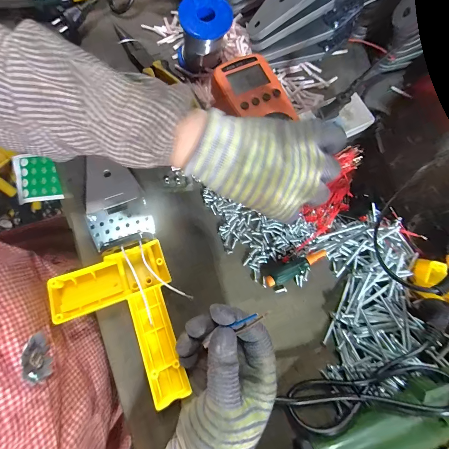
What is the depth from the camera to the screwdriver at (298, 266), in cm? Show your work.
Edge pixels: (266, 285), (324, 249)
Actual size parallel to the image plane: about 7.9 cm
Apparent size = sqrt((324 - 266)^2 + (285 - 249)^2) = 68 px
Focal length: about 240 px
Depth = focal length * actual size / apparent size = 240 * 7.9 / 68 = 27.9 cm
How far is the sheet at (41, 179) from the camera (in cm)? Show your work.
Edge pixels: (15, 179), (60, 179)
Actual size parallel to the image plane: about 5.5 cm
Apparent size = 60 - 15 = 45 px
Depth = focal length * actual size / apparent size = 240 * 5.5 / 45 = 29.3 cm
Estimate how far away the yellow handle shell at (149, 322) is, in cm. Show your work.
Edge pixels: (106, 256), (158, 412)
Actual size parallel to the image plane: about 16.5 cm
Apparent size = sqrt((158 - 106)^2 + (412 - 256)^2) = 164 px
Depth = focal length * actual size / apparent size = 240 * 16.5 / 164 = 24.1 cm
